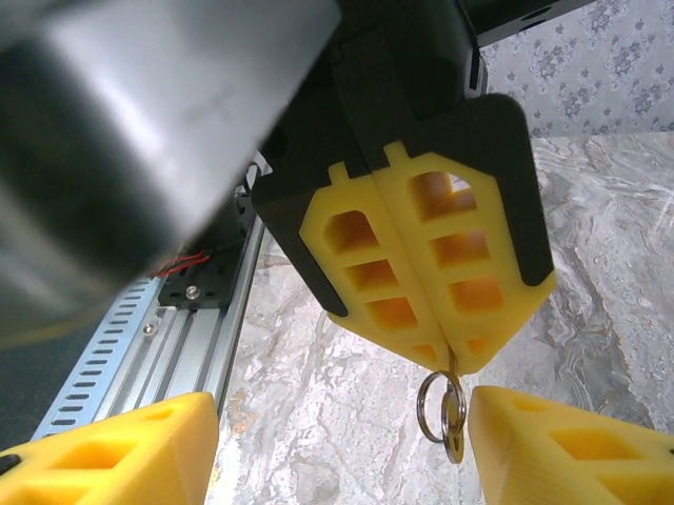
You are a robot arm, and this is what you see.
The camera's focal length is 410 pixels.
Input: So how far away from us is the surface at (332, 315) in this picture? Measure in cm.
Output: 9.8 cm
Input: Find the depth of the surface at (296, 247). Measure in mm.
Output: 87 mm
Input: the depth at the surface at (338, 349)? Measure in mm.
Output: 345 mm
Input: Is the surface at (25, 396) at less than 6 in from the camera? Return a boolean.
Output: False
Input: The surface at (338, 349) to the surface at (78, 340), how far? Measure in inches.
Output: 9.4 in
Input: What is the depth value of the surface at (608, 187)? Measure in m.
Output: 0.520 m
